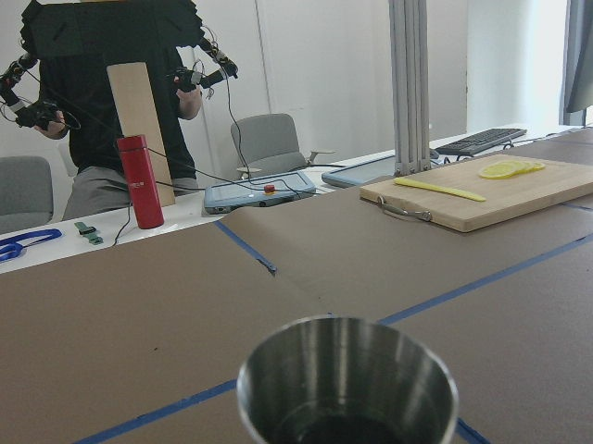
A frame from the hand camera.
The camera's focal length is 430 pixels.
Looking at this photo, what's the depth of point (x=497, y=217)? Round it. 54 cm.
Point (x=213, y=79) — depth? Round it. 130 cm.
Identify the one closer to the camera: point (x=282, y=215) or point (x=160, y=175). Point (x=282, y=215).
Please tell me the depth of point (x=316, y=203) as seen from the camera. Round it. 73 cm.
